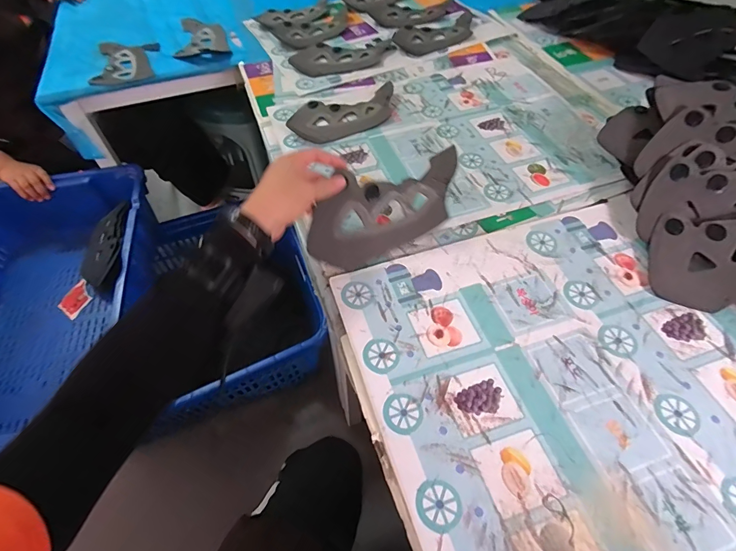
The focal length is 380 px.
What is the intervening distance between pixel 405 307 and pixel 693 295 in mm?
348

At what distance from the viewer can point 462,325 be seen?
0.458 metres

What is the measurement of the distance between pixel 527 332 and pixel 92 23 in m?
1.205

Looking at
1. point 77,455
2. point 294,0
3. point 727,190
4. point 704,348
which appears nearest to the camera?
point 77,455

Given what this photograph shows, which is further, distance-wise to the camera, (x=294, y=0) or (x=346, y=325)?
(x=294, y=0)

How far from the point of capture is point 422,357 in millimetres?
434

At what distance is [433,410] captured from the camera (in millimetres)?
402

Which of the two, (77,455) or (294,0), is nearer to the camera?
(77,455)

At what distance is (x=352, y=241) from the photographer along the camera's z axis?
49.7cm

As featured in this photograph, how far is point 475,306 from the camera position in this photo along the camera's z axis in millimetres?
474

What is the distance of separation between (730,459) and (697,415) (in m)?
0.041

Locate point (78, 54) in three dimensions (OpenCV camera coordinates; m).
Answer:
(-0.670, -0.512, 0.833)

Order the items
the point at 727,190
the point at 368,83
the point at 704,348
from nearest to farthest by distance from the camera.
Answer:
the point at 704,348 < the point at 727,190 < the point at 368,83

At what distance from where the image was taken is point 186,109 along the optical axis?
3.878 feet

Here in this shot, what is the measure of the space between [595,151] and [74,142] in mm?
1070

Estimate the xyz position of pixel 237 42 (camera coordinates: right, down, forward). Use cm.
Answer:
(-31.0, -55.5, 87.9)

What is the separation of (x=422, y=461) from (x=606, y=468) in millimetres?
172

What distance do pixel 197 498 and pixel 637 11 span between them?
1.675m

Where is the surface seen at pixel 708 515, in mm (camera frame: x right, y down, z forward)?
(297, 210, 360)

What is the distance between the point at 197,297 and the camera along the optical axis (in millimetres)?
380

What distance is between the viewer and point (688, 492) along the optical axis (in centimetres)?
36.9

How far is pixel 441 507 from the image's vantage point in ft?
1.160

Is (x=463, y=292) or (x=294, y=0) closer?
(x=463, y=292)
